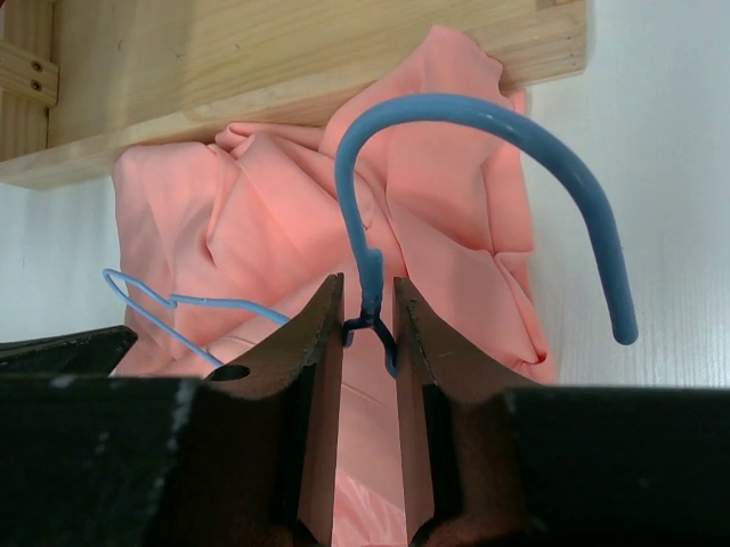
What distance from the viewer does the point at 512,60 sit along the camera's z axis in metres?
0.265

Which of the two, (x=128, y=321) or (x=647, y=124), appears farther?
(x=128, y=321)

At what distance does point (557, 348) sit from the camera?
28.1 centimetres

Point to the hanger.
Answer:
(491,125)

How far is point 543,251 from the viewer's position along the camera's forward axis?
0.288 meters

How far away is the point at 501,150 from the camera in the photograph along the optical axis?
291mm

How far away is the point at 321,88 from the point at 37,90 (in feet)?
1.369

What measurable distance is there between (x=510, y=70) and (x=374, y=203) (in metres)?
0.118

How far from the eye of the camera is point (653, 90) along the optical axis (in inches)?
10.55

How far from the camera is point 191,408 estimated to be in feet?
0.112

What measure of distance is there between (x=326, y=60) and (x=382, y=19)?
0.054 metres

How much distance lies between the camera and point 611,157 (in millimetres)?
275

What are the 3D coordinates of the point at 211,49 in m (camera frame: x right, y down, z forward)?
(-0.151, -0.215, 0.419)

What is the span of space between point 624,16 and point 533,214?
135 millimetres

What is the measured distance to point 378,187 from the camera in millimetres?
309

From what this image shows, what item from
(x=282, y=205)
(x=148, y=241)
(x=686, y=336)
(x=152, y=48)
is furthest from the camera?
(x=152, y=48)

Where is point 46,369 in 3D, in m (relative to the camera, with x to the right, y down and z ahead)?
(-0.211, 0.061, 0.287)

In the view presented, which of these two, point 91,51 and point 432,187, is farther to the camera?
point 91,51
